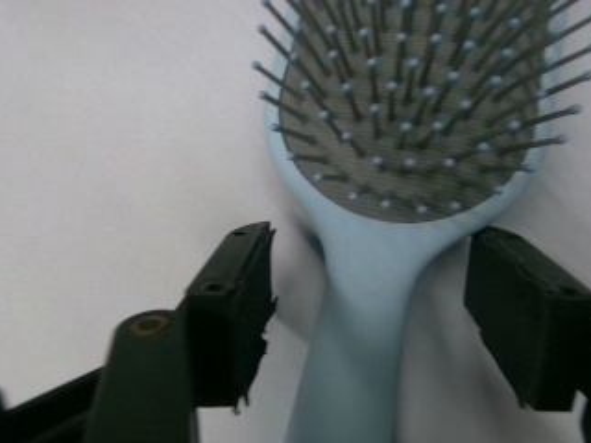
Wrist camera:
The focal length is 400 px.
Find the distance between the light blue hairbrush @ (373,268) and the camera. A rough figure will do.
8 cm.

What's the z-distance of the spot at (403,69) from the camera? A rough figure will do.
8 cm.

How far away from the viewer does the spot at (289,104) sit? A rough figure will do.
8 cm.

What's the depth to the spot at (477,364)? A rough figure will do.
10 cm.

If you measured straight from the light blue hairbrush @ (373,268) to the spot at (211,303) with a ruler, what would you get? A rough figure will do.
3 cm.

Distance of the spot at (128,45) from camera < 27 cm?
Yes.

